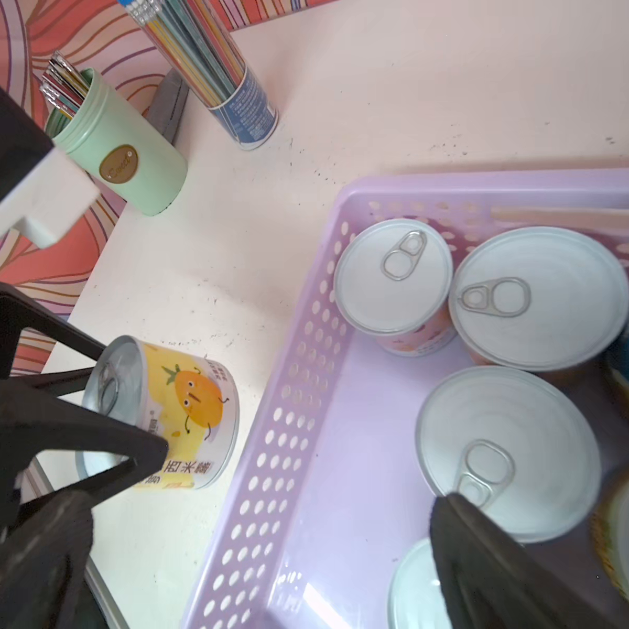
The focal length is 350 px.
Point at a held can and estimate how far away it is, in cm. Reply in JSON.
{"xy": [172, 415], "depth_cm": 18.4}
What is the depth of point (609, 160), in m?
0.244
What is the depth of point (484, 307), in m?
0.200
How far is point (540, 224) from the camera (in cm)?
20.9
